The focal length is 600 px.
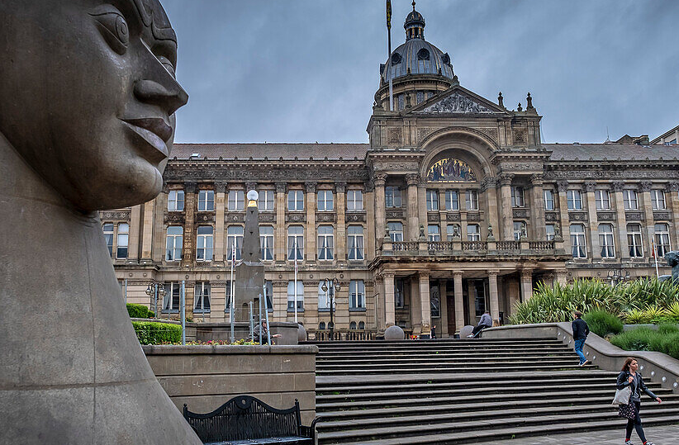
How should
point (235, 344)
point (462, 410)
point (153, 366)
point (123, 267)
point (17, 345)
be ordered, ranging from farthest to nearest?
point (123, 267), point (462, 410), point (235, 344), point (153, 366), point (17, 345)

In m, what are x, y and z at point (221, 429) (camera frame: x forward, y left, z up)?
(7.81, 1.54, -2.71)

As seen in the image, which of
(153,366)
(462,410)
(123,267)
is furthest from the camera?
(123,267)

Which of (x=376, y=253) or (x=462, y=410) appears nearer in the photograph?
(x=462, y=410)

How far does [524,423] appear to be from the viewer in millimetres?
12813

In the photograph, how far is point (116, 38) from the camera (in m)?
2.41

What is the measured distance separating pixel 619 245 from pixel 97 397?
52.3m

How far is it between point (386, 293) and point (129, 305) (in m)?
22.0

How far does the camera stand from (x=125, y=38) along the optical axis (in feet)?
8.00

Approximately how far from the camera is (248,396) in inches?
323

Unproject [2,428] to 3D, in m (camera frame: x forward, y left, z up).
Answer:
(1.94, 1.11, -0.68)

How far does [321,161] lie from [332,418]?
37.2 metres

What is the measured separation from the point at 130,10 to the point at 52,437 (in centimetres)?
169

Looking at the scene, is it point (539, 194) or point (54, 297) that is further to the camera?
point (539, 194)

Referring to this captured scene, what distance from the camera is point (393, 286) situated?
40.1 meters

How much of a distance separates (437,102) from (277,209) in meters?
14.7

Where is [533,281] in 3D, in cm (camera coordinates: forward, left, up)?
(4281, -1358, -418)

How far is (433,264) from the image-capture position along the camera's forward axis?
39775 millimetres

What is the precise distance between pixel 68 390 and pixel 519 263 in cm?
4029

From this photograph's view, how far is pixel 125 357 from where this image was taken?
2432mm

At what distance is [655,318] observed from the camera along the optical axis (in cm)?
2314

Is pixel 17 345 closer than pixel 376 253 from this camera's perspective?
Yes

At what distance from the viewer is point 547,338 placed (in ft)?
73.3
